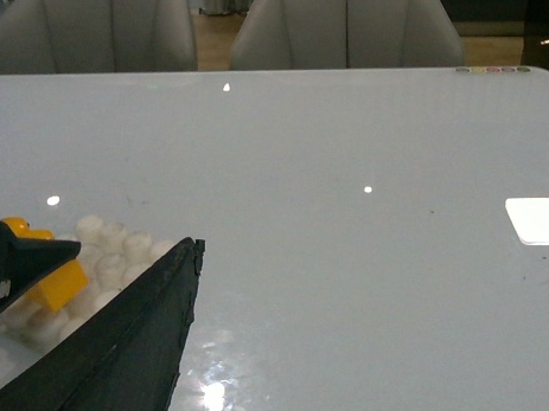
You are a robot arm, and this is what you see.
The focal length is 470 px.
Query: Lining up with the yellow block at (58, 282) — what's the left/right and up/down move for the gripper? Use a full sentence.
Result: The gripper is lined up with the yellow block at (58, 282) once it moves 0.223 m left and 0.208 m down.
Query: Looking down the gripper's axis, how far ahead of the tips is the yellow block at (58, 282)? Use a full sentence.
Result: The forward offset of the yellow block at (58, 282) from the gripper's fingertips along the tool axis is 0.179 m.
